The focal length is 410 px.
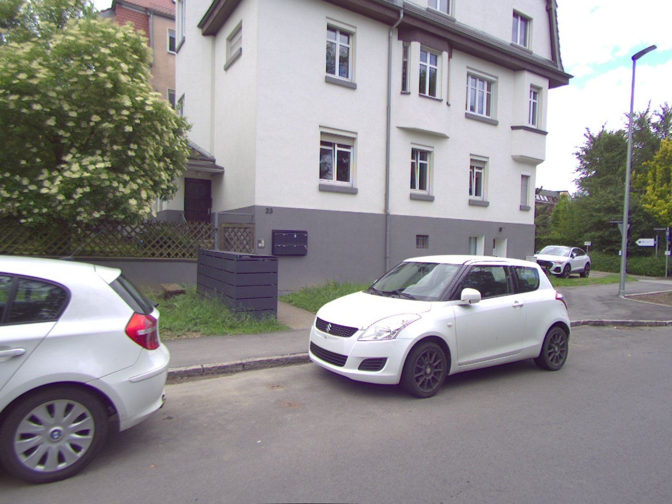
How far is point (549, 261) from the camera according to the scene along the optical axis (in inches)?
818

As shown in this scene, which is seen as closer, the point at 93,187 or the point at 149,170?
the point at 93,187

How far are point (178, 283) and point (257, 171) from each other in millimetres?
3822

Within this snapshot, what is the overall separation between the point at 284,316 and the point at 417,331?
584 centimetres

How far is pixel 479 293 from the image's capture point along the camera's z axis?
18.6 feet

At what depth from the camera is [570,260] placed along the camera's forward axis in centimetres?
2141

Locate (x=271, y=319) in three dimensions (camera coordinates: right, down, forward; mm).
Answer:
(-1196, 1201, 7541)

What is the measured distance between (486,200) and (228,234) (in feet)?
37.9

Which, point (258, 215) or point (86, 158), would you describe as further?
point (258, 215)

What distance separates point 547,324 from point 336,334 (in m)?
3.04

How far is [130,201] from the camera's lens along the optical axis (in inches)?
349

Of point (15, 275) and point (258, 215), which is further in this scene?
point (258, 215)

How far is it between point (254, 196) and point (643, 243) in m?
28.6

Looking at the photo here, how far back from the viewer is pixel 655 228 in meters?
28.1

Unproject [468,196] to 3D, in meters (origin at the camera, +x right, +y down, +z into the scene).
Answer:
(5.51, -2.21, 17.64)

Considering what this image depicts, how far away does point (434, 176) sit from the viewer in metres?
16.1

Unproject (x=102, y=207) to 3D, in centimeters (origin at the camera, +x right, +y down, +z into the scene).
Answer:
(-520, -95, 892)

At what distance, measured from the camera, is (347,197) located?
1381 cm

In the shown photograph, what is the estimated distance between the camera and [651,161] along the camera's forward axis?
101 feet

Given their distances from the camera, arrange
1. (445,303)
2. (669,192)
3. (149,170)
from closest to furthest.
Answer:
(445,303)
(149,170)
(669,192)

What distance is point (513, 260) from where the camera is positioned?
747 inches

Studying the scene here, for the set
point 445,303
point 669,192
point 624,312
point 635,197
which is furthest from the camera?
point 635,197

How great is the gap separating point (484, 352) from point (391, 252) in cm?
1007
